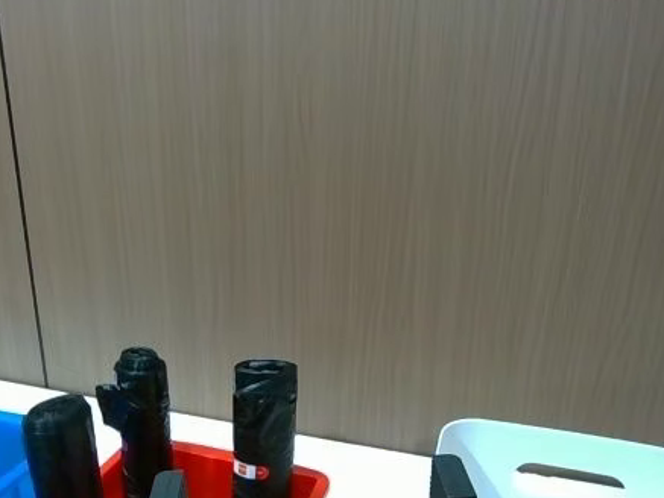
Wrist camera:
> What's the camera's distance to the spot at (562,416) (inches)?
Approx. 22 inches.
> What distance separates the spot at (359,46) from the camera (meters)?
Approx. 0.54 meters.
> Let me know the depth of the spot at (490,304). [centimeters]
Approx. 56 centimeters.
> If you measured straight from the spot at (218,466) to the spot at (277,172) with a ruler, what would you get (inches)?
Approx. 11 inches.
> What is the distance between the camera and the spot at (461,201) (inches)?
Approx. 22 inches.
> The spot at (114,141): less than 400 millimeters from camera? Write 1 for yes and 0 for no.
0
